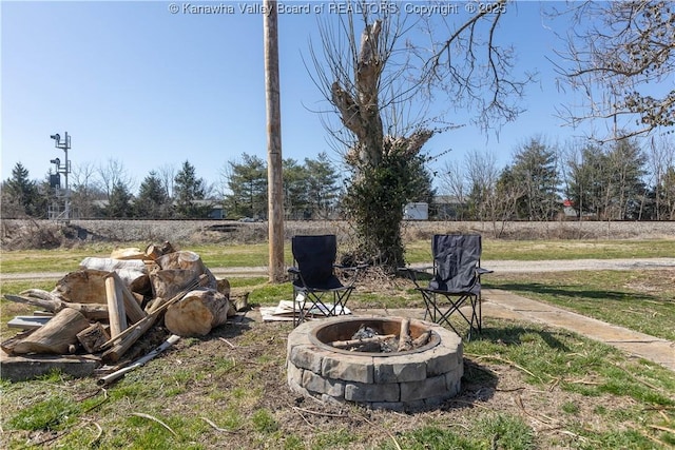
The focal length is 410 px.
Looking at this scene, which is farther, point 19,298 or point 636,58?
point 636,58

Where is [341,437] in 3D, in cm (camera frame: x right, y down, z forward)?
(2, 115, 219)

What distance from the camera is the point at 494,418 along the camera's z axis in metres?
2.35

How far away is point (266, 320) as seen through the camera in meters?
4.72

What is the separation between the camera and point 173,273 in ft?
14.7

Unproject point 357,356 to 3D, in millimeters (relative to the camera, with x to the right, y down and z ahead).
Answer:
(123, 833, 2574)

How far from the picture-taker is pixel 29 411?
2.59m

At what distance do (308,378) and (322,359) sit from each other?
0.20 metres

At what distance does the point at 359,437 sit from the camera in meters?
2.20

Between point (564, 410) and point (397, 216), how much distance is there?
5282mm

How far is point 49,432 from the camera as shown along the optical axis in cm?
236

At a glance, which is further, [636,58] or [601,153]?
[601,153]

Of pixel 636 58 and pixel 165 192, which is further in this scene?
pixel 165 192

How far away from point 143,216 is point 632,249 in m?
33.1

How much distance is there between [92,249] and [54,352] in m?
15.9

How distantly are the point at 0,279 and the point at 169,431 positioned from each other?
885 centimetres

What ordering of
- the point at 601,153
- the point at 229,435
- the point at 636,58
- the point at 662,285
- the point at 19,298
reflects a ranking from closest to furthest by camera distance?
the point at 229,435 → the point at 19,298 → the point at 636,58 → the point at 662,285 → the point at 601,153

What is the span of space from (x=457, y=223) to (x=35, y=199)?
107 ft

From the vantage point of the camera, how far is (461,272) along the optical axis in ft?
14.4

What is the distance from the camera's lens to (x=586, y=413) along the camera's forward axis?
7.91 feet

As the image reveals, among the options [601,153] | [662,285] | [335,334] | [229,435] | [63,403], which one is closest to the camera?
[229,435]

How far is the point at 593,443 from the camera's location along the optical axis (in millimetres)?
2086

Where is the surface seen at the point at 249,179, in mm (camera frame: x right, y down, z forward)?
(-7137, -3675, 33000)
